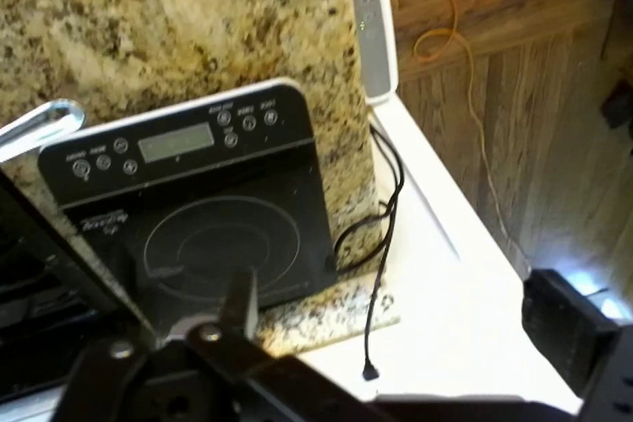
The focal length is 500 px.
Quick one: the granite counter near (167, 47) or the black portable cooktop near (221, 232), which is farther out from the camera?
The black portable cooktop.
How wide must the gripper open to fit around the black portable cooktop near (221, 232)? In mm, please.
285 mm.
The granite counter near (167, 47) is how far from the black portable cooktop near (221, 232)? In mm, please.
216 mm.
